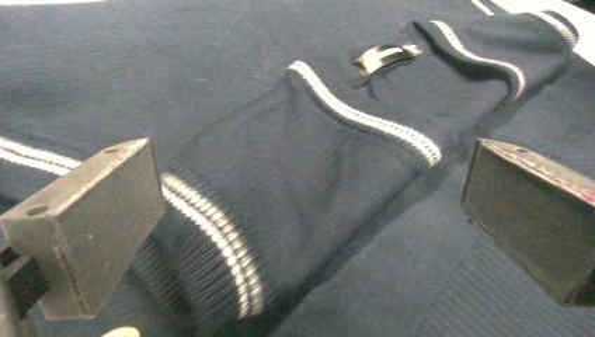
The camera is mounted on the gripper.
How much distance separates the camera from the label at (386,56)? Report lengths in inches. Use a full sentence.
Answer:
The label at (386,56) lies at roughly 8.9 in from the camera.
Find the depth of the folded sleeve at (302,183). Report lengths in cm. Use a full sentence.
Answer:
In this image, the depth of the folded sleeve at (302,183) is roughly 15.3 cm.
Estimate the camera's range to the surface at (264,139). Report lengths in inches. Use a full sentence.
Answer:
Looking through the camera, the surface at (264,139) is about 6.5 in away.
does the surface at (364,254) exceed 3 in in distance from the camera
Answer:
yep
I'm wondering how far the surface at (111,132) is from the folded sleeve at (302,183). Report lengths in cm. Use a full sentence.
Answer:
The distance of the folded sleeve at (302,183) from the surface at (111,132) is about 9.6 cm.
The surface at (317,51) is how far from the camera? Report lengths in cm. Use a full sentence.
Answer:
In this image, the depth of the surface at (317,51) is roughly 22.6 cm.
